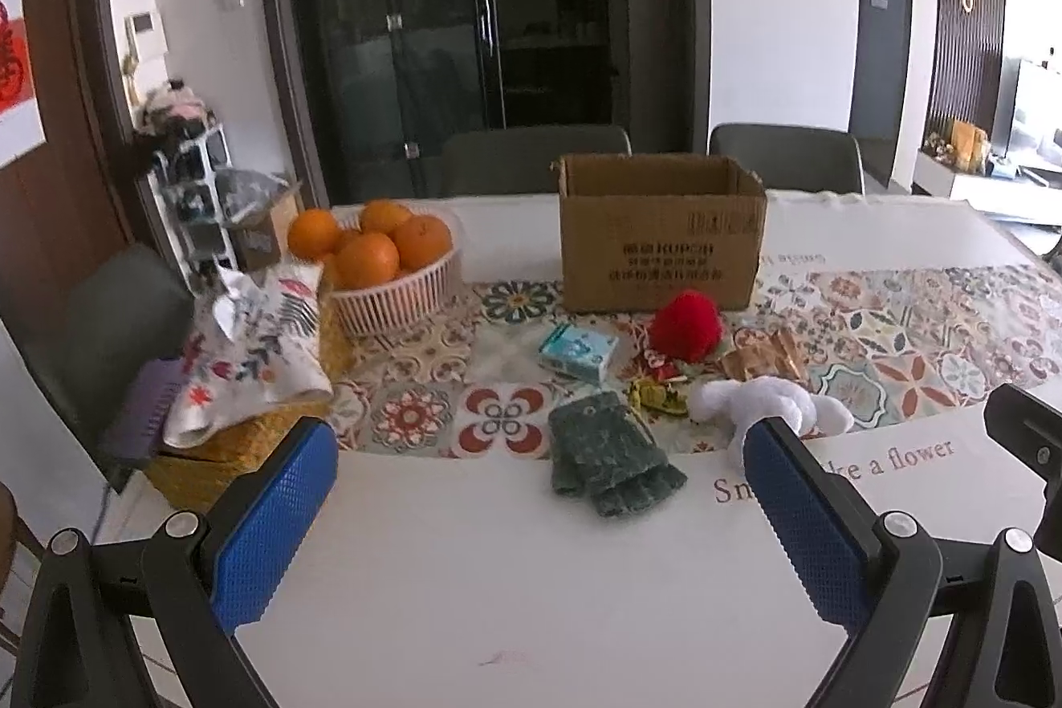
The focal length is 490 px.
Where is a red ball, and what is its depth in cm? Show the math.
Position in the image: (686, 331)
Endpoints: (662, 354), (714, 302)
Size in the image = √((714 − 662)² + (354 − 302)²) = 74 px
Real size ≈ 7.5 cm
Depth = focal length × real size ÷ size in the image = 490 × 7.5 ÷ 74 = 49.7 cm
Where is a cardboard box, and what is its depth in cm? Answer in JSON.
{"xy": [650, 229], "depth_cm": 52.0}
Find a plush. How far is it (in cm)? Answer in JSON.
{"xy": [757, 400], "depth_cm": 38.6}
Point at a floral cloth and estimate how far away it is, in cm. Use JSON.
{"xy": [900, 345], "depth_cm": 48.8}
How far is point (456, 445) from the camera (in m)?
0.43
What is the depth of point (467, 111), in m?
1.73
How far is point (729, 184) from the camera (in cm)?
62.6
